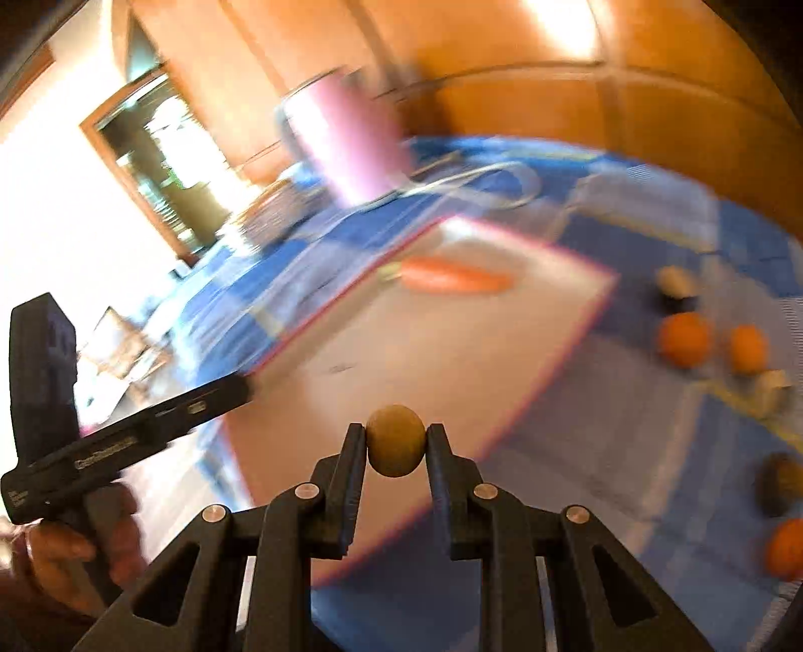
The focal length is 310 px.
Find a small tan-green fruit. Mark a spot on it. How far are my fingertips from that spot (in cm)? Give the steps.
Where the fingertips would meet: pixel (397, 434), depth ≈ 12.9 cm
Small tan-green fruit: pixel (394, 440), depth ≈ 10.8 cm
Ahead = object depth - fingertip depth = 10.8 - 12.9 = -2.1 cm
Right of the fingertips ≈ -0.1 cm
Down from the fingertips ≈ -0.4 cm
Straight-line distance = √(ahead² + right² + down²) = √((-2.1)² + (-0.1)² + (-0.4)²) = 2.1 cm
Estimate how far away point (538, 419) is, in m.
0.176
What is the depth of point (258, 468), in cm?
22.8
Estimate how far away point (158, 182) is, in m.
2.437
